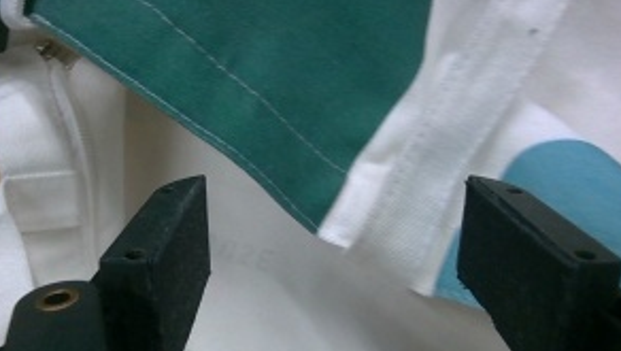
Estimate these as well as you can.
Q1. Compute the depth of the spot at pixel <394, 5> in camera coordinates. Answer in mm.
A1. 168 mm

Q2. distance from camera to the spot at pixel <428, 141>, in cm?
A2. 15.2 cm

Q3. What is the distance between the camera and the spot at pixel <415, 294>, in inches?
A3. 7.5 in

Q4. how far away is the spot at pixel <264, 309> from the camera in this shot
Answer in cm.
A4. 19.7 cm

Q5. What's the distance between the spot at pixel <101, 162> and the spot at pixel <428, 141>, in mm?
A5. 141 mm

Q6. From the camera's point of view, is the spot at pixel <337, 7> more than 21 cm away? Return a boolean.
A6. False

